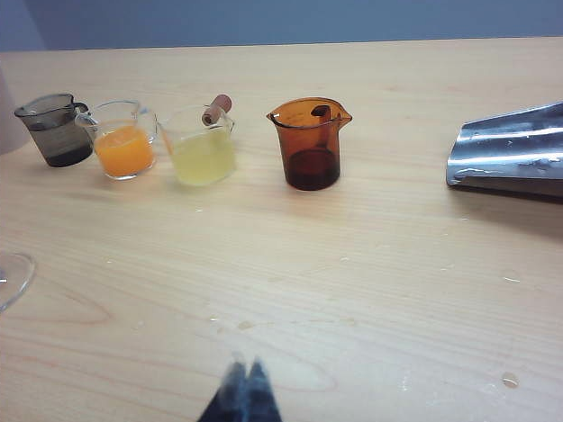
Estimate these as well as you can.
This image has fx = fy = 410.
Of pixel (x=534, y=157) and pixel (x=306, y=37), the one farther from the camera is pixel (x=306, y=37).
Of pixel (x=104, y=311) and pixel (x=344, y=15), the one nearer the lens is pixel (x=104, y=311).
The Euclidean distance from pixel (x=534, y=157) to pixel (x=173, y=260) measures 28 cm.
In this image, the depth of pixel (x=551, y=211) is roughly 29 cm.
Along the camera's viewing axis, pixel (x=111, y=311) is 27 cm out.
The camera sees pixel (x=173, y=260) at a depth of 30 cm.
Pixel (x=104, y=311) and pixel (x=306, y=37) are 57 cm apart.
The real-world distance between pixel (x=551, y=211) and pixel (x=111, y=311) is approximately 31 cm.
